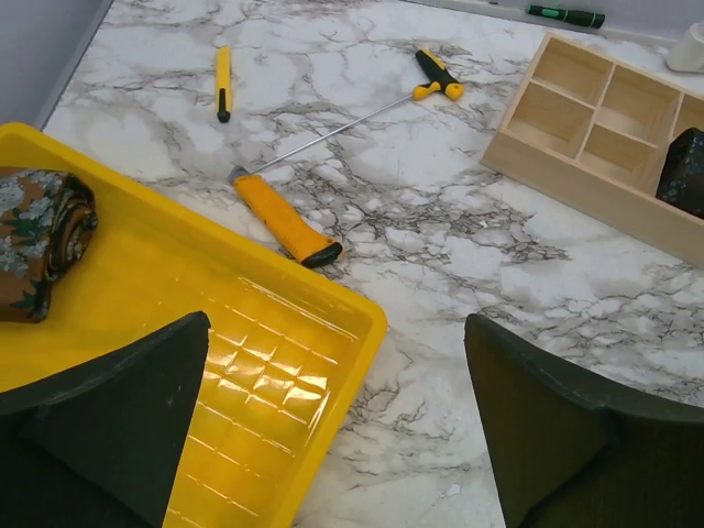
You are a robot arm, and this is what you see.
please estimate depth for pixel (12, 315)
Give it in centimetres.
33.3
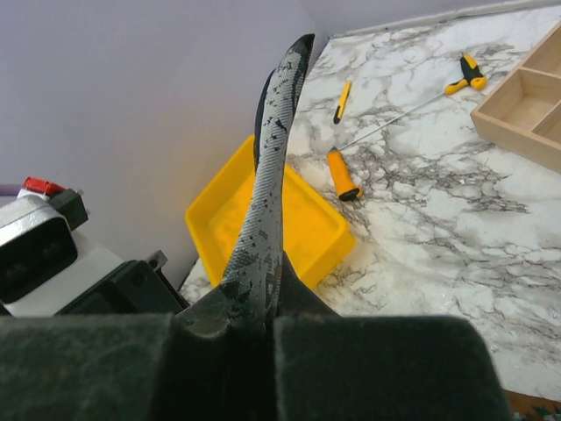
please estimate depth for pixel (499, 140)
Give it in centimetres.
44.4
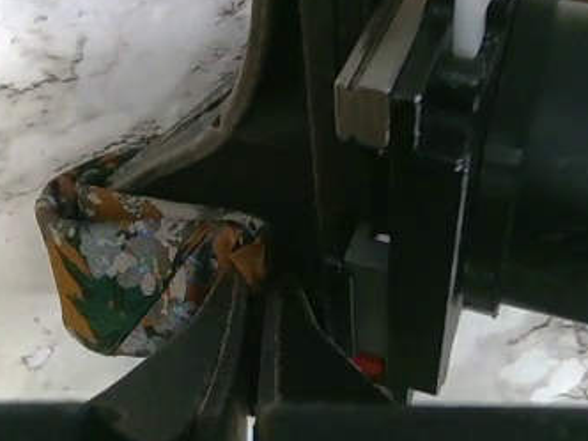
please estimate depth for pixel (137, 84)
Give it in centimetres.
19.7
